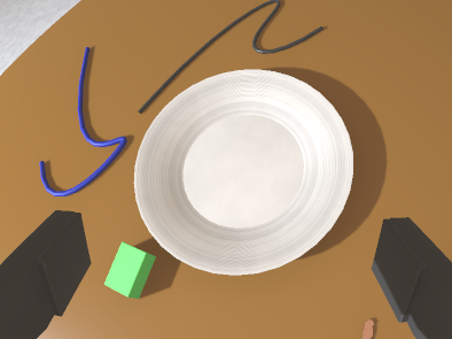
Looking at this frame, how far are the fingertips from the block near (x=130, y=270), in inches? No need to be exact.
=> It measures 9 in.
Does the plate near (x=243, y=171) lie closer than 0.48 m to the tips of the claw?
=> Yes
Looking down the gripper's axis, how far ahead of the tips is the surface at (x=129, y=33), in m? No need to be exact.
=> Looks like 0.40 m.
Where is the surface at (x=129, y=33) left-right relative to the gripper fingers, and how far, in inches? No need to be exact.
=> For the surface at (x=129, y=33): 6 in to the left.
